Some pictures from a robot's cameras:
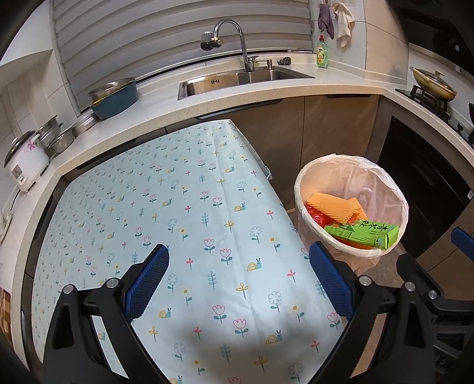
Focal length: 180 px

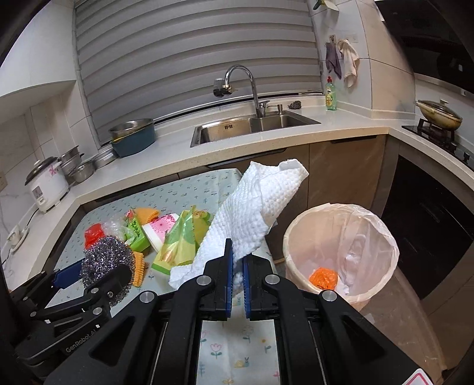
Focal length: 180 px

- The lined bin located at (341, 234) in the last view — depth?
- 42.7 centimetres
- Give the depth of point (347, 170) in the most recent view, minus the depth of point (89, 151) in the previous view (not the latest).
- 28.6 centimetres
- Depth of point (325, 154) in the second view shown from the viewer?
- 68.7 centimetres
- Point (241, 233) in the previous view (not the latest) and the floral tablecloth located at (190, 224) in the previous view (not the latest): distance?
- 8.4 centimetres
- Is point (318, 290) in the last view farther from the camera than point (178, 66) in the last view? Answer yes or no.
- no
